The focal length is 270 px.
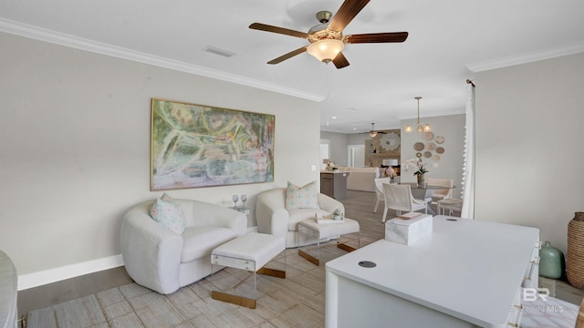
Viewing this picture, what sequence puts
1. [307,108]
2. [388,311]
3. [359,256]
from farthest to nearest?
[307,108] > [359,256] > [388,311]

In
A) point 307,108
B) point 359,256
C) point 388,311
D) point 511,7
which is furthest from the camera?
point 307,108

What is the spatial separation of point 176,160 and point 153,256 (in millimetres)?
1440

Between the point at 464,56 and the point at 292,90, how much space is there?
264cm

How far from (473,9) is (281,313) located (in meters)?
3.07

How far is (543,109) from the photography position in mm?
3221

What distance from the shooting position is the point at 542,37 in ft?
9.32

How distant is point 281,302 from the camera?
2465 mm

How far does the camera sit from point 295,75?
4.11 metres

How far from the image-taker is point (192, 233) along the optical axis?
2949 mm

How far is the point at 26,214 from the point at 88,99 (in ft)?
4.31

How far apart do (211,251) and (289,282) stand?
0.89 meters

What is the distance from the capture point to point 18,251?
265 cm

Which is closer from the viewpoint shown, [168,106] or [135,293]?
[135,293]

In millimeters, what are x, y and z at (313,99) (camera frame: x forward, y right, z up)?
(5402, 428, 1285)

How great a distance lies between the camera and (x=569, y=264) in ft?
9.29

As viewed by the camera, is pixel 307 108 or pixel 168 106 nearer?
pixel 168 106

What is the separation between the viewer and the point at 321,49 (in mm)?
2242

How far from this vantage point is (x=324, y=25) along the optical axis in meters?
2.27

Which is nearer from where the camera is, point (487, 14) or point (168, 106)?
point (487, 14)

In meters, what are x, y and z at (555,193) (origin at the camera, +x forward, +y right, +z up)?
(3.17, 3.08, -0.35)

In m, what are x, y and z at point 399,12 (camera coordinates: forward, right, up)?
(2.34, 0.93, 1.31)

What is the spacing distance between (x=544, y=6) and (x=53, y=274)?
525 cm
